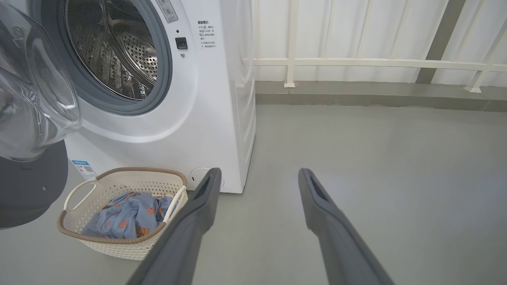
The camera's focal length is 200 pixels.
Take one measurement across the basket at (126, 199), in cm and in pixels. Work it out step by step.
Actual span ≈ 22.7 cm
Edges: (99, 252), (143, 167)
Apparent span = sqrt((143 - 99)^2 + (252 - 167)^2) = 96 px
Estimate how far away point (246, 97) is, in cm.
60.8
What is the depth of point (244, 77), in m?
0.548
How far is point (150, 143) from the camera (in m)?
0.533
